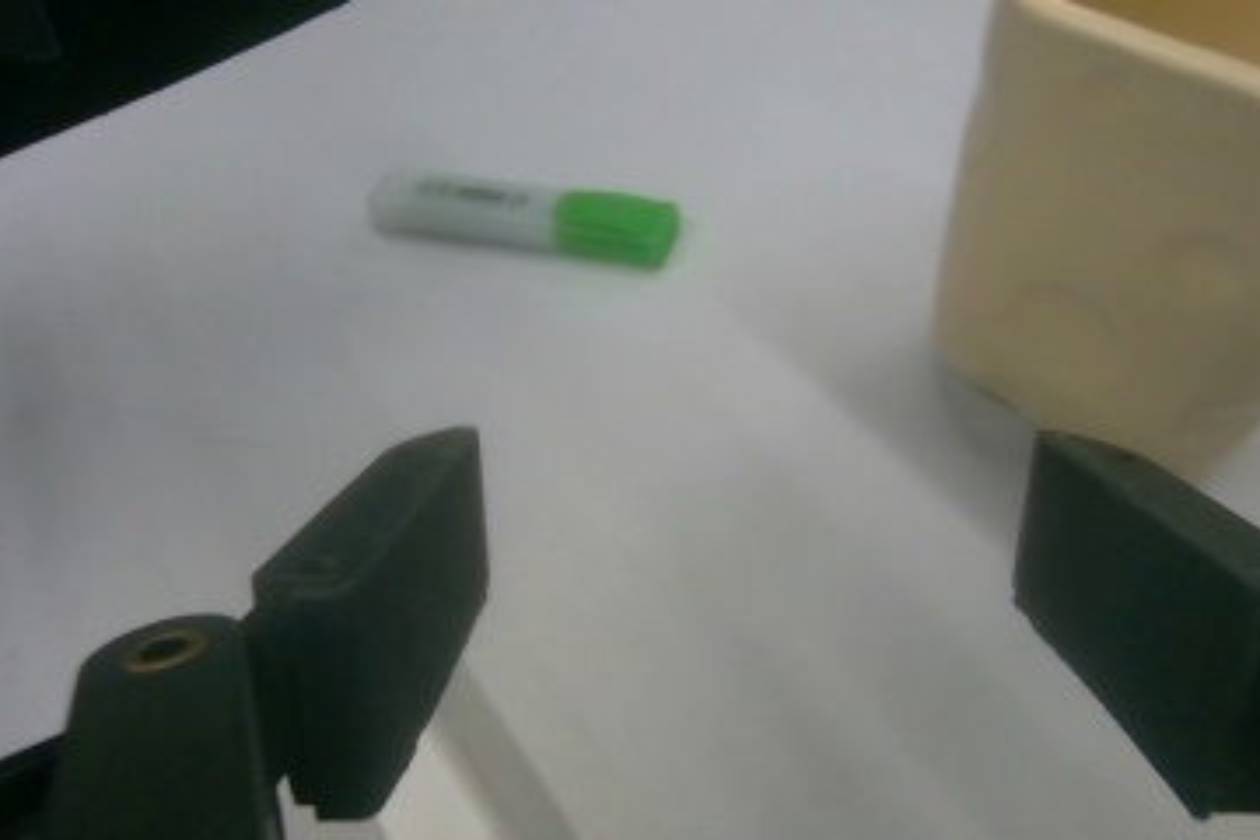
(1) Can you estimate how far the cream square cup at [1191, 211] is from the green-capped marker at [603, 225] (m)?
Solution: Approximately 0.179 m.
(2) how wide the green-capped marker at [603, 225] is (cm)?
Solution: Approximately 2.2 cm.
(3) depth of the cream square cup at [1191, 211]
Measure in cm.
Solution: Approximately 13.4 cm.
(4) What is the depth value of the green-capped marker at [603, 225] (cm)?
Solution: Approximately 26.5 cm.
